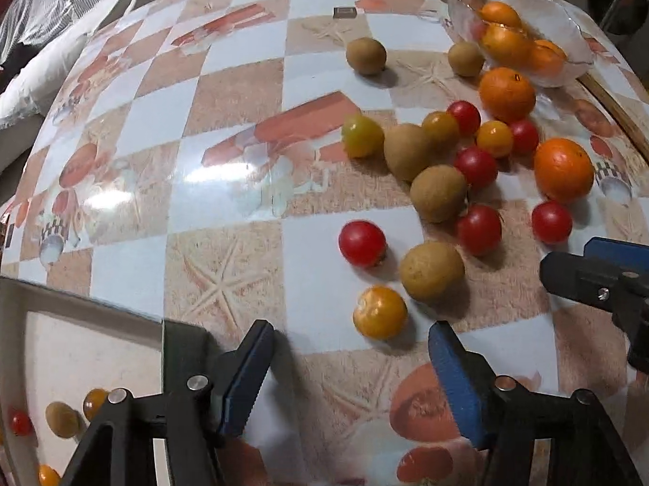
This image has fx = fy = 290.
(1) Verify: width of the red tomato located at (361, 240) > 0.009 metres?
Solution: yes
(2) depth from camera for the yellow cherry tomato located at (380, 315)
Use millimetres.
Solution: 107 millimetres
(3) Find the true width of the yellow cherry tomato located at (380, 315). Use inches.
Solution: 0.8 inches
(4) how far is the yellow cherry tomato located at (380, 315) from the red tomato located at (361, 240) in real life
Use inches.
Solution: 1.2 inches
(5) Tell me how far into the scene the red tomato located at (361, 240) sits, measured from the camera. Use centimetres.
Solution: 11.8 centimetres
